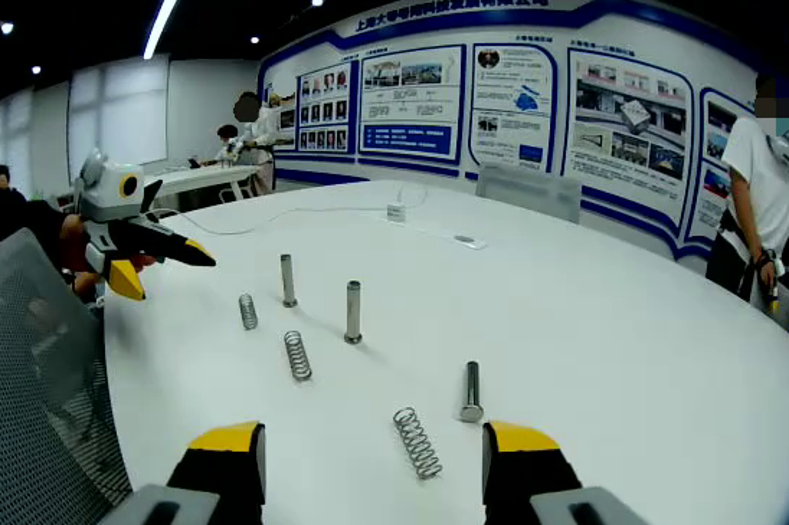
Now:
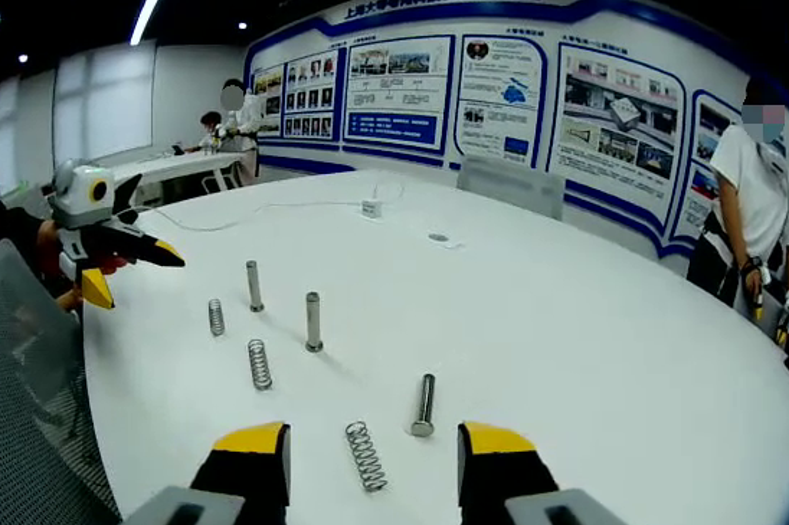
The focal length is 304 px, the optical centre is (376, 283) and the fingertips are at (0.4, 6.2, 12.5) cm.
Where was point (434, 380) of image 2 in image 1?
[478, 368]
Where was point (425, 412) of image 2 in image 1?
[473, 397]
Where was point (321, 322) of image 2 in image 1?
[360, 313]
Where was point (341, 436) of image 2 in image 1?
[389, 423]
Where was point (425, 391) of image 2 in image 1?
[471, 378]
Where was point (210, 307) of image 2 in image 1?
[241, 302]
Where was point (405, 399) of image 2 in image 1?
[450, 386]
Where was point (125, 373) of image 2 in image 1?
[151, 365]
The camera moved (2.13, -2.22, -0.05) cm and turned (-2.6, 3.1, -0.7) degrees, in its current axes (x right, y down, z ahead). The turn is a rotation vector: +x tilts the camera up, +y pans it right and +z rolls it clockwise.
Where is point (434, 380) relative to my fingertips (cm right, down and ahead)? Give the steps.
In image 1: (478, 368)
Lens distortion: small
Without the rotation = (478, 368) rotated by (2.6, -3.1, 0.7) degrees = (458, 353)
Disparity in y = 353 - 380 = -27 px
Pixels from centre = 353 - 283 = 70 px
Depth = (focal length · move down - pixels from centre · move ahead) / disparity = (304 · (-2.22) - 70 · (-0.05)) / (-27) = (-674.88 - (-3.5)) / (-27) = -671.38 / (-27) = 24.9 cm
Right of the camera ≈ 5.0 cm
Down from the camera ≈ 8.4 cm
Offset = (right, down, depth) - fingertips = (5.0, 8.4, 24.9) - (0.4, 6.2, 12.5) = (4.6, 2.2, 12.4) cm
Would closing now pinch that exact spot? no
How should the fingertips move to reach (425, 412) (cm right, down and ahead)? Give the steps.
In image 1: (473, 397)
Lens distortion: small
Without the rotation = (473, 397) rotated by (2.6, -3.1, 0.7) degrees = (453, 381)
Disparity in y = 381 - 412 = -31 px
Pixels from centre = 381 - 283 = 98 px
Depth = (focal length · move down - pixels from centre · move ahead) / disparity = (304 · (-2.22) - 98 · (-0.05)) / (-31) = (-674.88 - (-4.9)) / (-31) = -669.98 / (-31) = 21.6 cm
Right of the camera ≈ 3.7 cm
Down from the camera ≈ 9.9 cm
Offset = (right, down, depth) - fingertips = (3.7, 9.9, 21.6) - (0.4, 6.2, 12.5) = (3.3, 3.7, 9.1) cm
Would closing now pinch that exact spot? no
